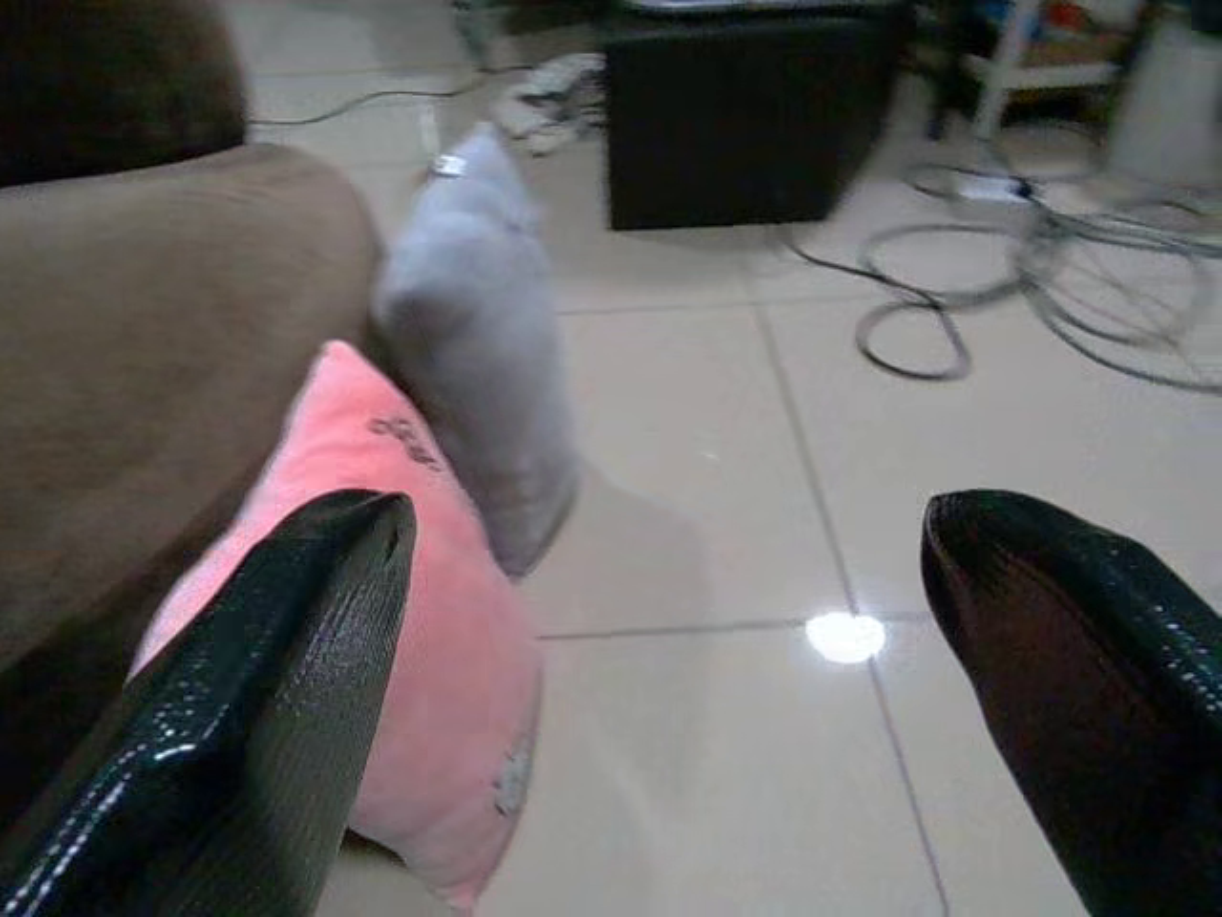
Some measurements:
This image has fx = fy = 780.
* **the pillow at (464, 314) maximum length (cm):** 39.5
